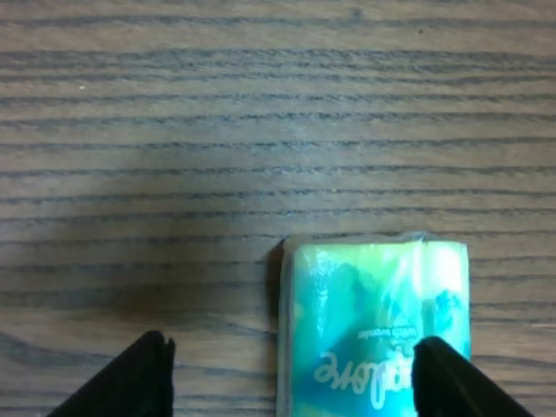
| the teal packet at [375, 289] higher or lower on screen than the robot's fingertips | higher |
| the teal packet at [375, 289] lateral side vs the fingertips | right |
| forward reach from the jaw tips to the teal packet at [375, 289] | 2.7 centimeters |
